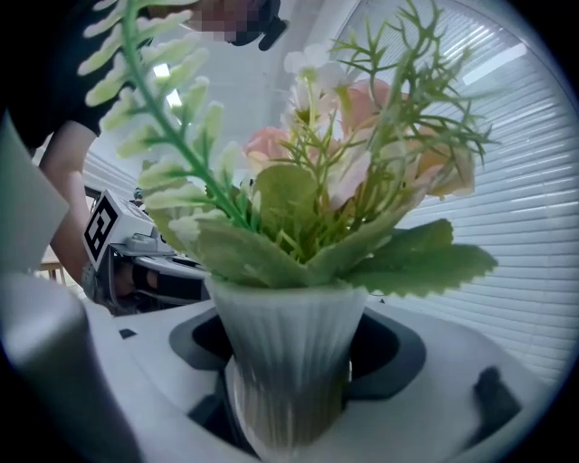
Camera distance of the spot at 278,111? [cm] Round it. Looks like 221 centimeters.
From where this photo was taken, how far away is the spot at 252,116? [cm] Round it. 228 centimeters from the camera.
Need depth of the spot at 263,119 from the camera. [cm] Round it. 240 centimeters.
